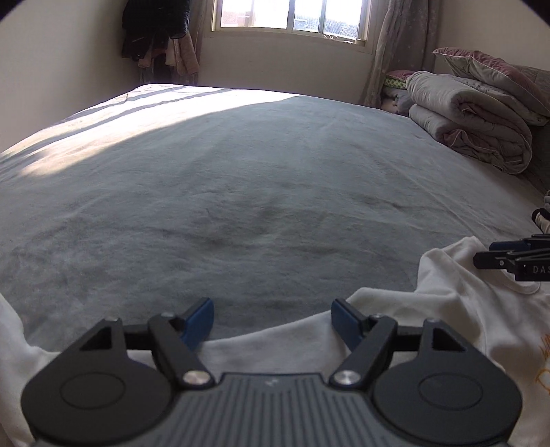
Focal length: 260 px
### The spot at pixel (360,242): less than 0.1 m from camera? Answer yes or no.
no

### Find the distance between the spot at pixel (227,327) and the spot at pixel (360,242). Report lengths in metres.
0.146 m

### What's the distance to the spot at pixel (210,305) from the camera position, in metres?
0.144 m

